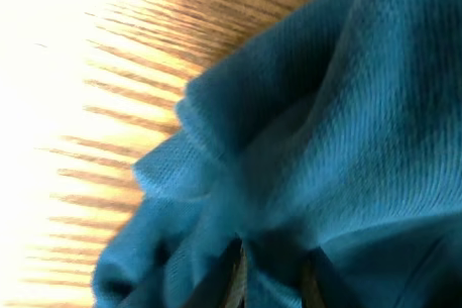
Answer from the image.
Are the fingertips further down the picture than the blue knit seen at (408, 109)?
yes

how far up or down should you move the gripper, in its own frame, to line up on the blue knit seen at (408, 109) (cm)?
up 4.4 centimeters

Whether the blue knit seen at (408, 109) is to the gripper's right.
yes

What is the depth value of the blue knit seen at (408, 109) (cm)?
7.9 centimeters

